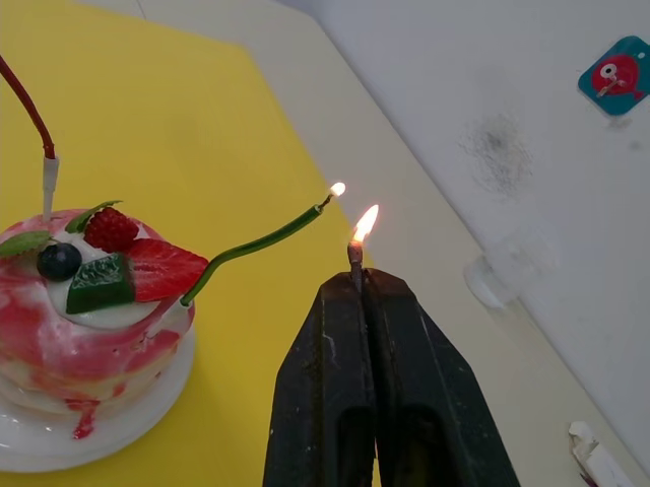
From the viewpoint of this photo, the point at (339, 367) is 6.3 centimeters away.
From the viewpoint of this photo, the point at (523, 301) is 58.4 centimeters away.
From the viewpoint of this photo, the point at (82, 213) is 16.6 centimeters away.
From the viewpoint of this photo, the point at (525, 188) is 57.2 centimeters away.
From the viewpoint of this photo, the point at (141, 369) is 15.7 centimeters away.
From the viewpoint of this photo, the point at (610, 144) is 49.8 centimeters away.
